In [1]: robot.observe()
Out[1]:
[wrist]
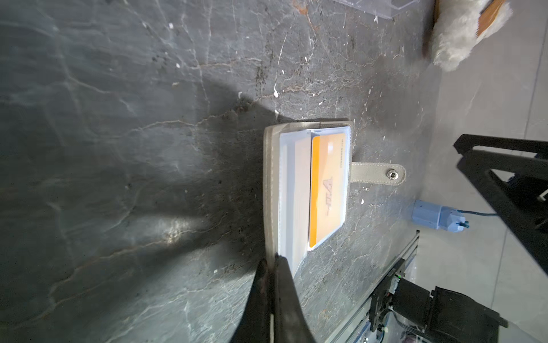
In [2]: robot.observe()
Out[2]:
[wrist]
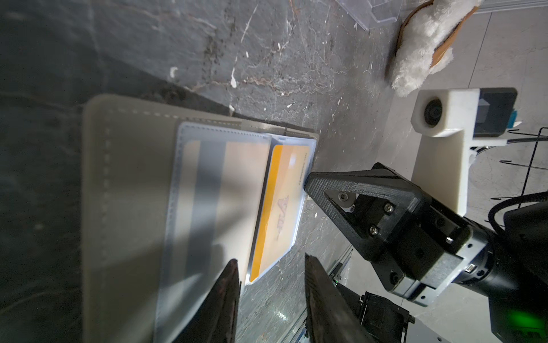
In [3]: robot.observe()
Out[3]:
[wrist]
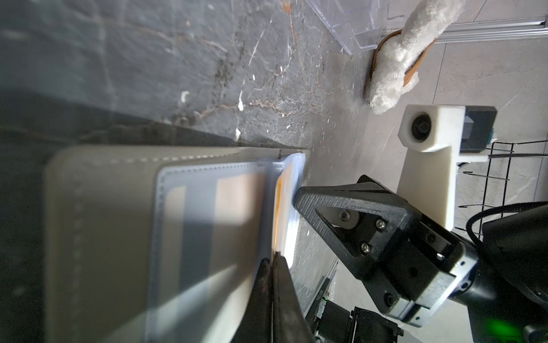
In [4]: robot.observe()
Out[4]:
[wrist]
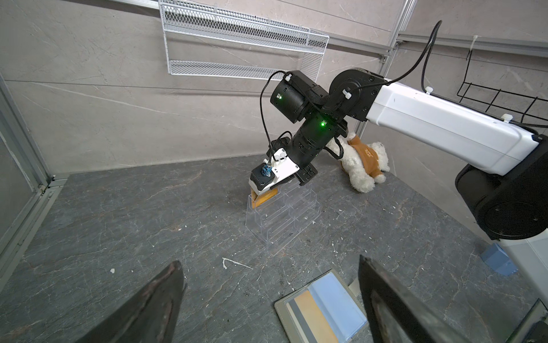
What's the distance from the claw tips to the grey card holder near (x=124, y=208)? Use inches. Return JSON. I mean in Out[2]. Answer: {"result_in": 2.7}
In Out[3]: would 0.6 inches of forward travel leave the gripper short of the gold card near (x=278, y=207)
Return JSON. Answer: {"result": true}
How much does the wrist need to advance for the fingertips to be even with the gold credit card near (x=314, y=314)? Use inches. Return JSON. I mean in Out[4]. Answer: {"result_in": 5.2}
